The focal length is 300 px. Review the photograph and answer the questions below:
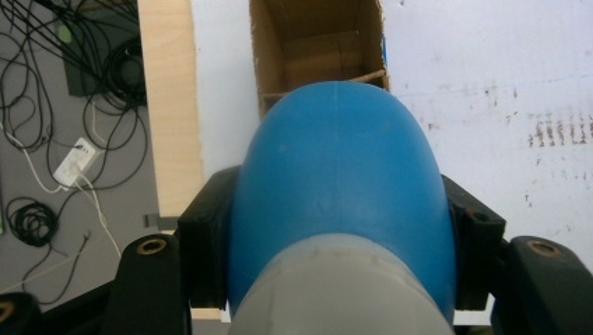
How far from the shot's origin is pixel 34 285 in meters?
1.296

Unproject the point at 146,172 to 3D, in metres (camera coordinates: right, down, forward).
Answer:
(-0.582, 0.016, 1.169)

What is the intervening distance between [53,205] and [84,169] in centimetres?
22.2

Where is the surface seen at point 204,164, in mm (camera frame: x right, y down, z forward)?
(-130, -6, 429)

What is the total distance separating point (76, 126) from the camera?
3.942 feet

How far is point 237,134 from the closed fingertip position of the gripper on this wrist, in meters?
0.322

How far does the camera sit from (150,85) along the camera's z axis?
44.9 cm

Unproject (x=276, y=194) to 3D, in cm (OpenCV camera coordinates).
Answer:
(-0.5, 0.7, 7.5)

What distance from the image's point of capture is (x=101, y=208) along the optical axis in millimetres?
1216

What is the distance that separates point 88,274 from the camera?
1.253 metres

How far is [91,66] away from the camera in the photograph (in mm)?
1122

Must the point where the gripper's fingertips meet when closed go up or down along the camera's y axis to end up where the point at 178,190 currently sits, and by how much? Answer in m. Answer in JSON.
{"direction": "down", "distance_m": 0.026}

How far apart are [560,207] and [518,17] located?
9.13 inches

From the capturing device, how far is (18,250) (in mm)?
1292

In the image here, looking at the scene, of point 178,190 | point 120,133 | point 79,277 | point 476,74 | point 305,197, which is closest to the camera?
point 305,197

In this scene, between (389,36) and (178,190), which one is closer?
(389,36)

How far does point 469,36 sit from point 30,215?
1.651 m

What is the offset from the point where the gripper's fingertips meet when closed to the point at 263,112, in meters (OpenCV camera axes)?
(-0.036, -0.051, 0.125)

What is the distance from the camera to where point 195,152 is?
0.443 m

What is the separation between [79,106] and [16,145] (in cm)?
34.9

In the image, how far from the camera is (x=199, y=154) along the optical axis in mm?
441

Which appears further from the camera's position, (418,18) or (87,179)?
(87,179)

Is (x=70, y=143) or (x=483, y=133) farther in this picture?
(x=70, y=143)

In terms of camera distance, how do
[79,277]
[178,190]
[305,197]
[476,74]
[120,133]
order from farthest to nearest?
[79,277] > [120,133] > [178,190] > [476,74] > [305,197]

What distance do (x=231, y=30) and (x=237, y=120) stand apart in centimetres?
12.3

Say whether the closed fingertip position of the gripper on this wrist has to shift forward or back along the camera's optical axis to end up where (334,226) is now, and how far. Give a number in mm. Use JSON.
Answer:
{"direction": "back", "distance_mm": 45}

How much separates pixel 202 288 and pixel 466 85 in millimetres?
395
